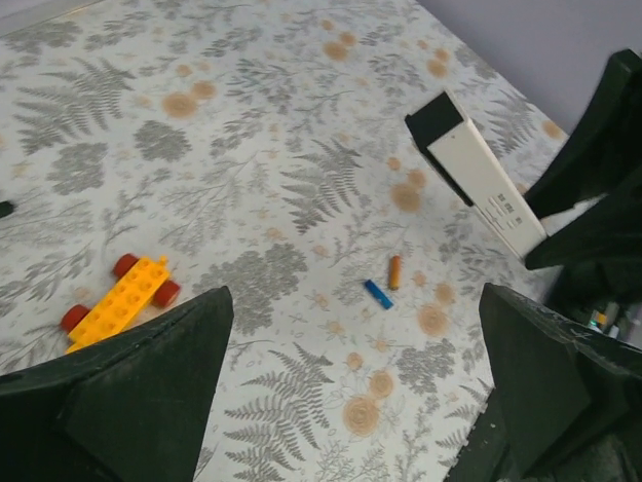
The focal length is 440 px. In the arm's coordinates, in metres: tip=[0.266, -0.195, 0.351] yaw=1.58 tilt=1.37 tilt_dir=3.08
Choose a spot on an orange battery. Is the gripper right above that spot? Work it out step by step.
Orange battery: at (394, 260)
Where the gripper would land: (244, 411)
Error right in the picture ≈ 0.163 m
Error up in the picture ≈ 0.188 m
Picture right, in the arm's axes = (cos(yaw), sin(yaw)) = (cos(1.58), sin(1.58)) = (-0.009, 1.000)
Picture up, in the arm's axes = (-sin(yaw), cos(yaw)) = (-1.000, -0.009)
Move = error right × picture right + error up × picture up = 0.163 × (-0.009, 1.000) + 0.188 × (-1.000, -0.009) = (-0.189, 0.161) m
Target = tip + move = (0.266, -0.195) + (-0.189, 0.161) = (0.077, -0.034) m
Distance to move = √((-0.189)² + 0.161²) = 0.248 m
Lined up (within 0.02 m)? 0.248 ≥ 0.02, so no
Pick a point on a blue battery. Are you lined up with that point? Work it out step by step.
Blue battery: at (371, 286)
Where the gripper would land: (244, 411)
Error right in the picture ≈ 0.130 m
Error up in the picture ≈ 0.148 m
Picture right, in the arm's axes = (cos(yaw), sin(yaw)) = (cos(1.58), sin(1.58)) = (-0.009, 1.000)
Picture up, in the arm's axes = (-sin(yaw), cos(yaw)) = (-1.000, -0.009)
Move = error right × picture right + error up × picture up = 0.130 × (-0.009, 1.000) + 0.148 × (-1.000, -0.009) = (-0.149, 0.129) m
Target = tip + move = (0.266, -0.195) + (-0.149, 0.129) = (0.117, -0.066) m
Distance to move = √((-0.149)² + 0.129²) = 0.197 m
Lined up (within 0.02 m)? 0.197 ≥ 0.02, so no
